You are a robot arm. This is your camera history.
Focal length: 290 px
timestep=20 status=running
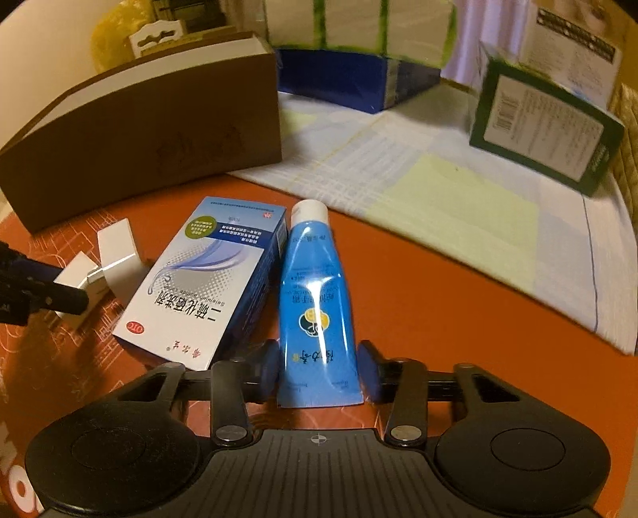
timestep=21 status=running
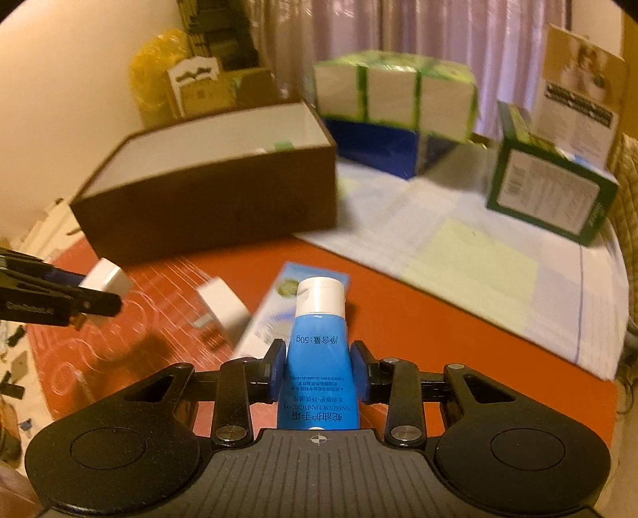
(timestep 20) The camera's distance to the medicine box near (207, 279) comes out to 6.0 inches.
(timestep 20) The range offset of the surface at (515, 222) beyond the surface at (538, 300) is 2.0 inches.
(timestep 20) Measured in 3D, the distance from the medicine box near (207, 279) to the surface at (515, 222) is 10.5 inches.
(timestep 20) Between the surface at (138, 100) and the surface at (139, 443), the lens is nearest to the surface at (139, 443).
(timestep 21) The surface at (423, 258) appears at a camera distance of 13.3 inches.
